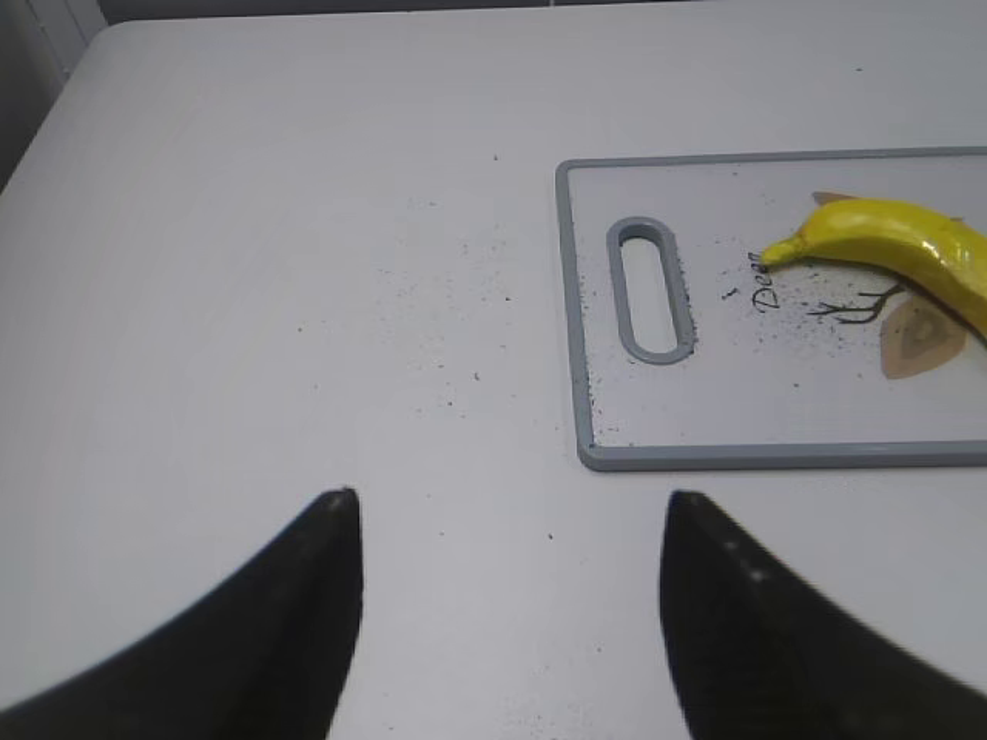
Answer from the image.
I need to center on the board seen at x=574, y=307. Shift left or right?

right

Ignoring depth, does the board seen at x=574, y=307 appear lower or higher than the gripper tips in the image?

higher

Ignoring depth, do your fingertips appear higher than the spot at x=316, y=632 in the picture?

yes

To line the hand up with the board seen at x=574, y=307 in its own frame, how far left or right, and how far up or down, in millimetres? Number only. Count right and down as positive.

[39, 56]

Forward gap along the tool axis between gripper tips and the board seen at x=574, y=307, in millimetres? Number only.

306

